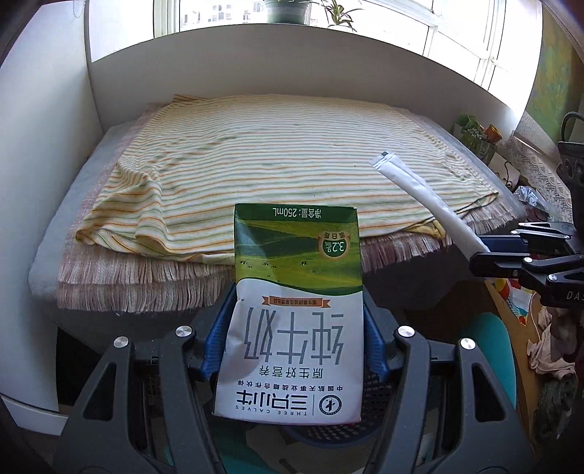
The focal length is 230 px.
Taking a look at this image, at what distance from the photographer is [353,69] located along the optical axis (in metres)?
0.42

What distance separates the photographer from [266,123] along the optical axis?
0.30 m

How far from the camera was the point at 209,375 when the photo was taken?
0.06 meters

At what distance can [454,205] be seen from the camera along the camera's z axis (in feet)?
0.73

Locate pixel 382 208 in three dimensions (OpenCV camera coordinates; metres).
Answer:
(0.084, -0.023, 0.201)

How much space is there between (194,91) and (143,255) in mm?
428

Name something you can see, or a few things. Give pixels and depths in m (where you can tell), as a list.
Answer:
- striped yellow sheet (273,164): 0.225 m
- wrapper (419,193)
- dark mesh basket (365,419)
- fringed blanket (146,284): 0.140 m
- teal stool (492,339)

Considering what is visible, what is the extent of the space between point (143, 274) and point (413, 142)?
41.1 centimetres

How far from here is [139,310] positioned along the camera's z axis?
0.13m

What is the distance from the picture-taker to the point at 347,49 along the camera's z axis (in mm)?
379

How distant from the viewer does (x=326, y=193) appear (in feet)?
0.65

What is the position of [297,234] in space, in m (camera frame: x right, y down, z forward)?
(0.002, 0.001, 0.097)

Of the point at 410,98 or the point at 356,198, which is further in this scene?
the point at 410,98

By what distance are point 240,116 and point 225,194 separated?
0.673ft

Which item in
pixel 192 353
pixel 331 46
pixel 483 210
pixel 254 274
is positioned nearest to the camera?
pixel 192 353

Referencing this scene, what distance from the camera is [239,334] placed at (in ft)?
0.27

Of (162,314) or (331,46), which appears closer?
(162,314)

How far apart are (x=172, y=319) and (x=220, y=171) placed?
0.14 m
